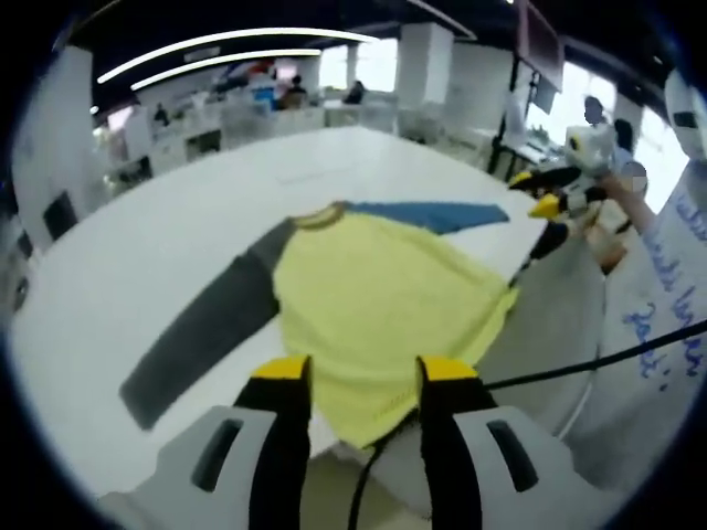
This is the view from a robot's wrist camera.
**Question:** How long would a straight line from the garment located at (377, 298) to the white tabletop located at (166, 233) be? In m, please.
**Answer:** 0.517 m.

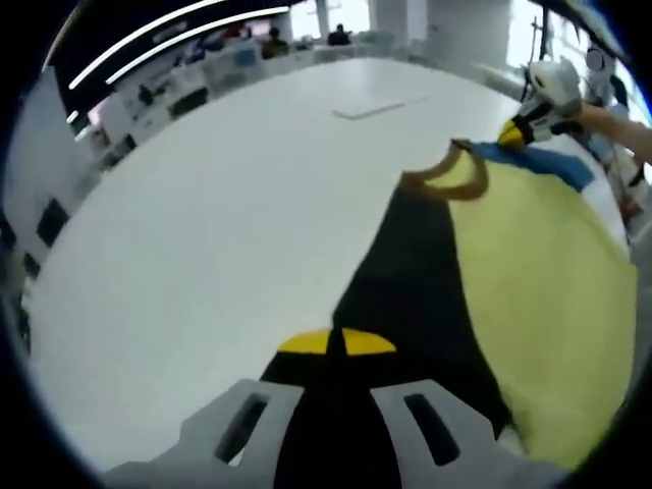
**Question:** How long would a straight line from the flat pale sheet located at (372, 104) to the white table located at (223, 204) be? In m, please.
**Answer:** 0.317 m.

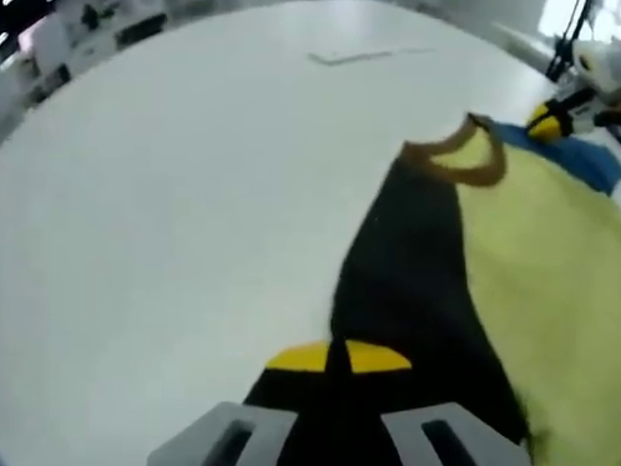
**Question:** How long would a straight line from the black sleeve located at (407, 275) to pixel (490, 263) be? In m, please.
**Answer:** 0.060 m.

